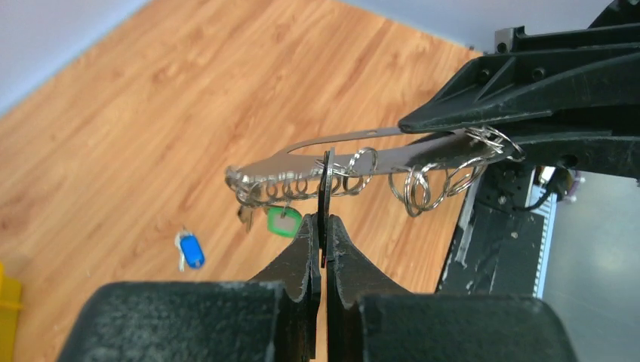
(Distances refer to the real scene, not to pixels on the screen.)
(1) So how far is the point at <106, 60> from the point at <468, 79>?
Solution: Approximately 25.0 inches
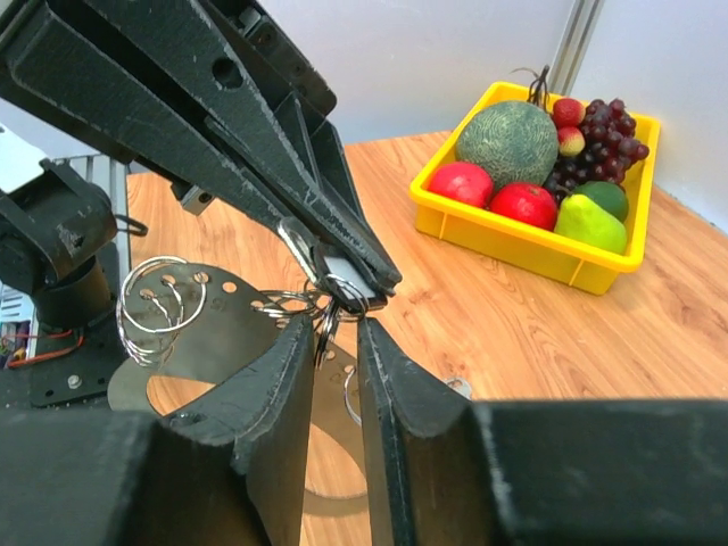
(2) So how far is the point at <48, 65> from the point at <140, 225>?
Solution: Approximately 15.2 inches
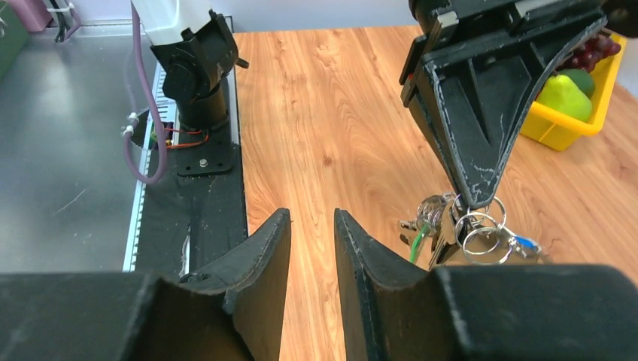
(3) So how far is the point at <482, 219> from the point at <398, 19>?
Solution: Approximately 25.8 inches
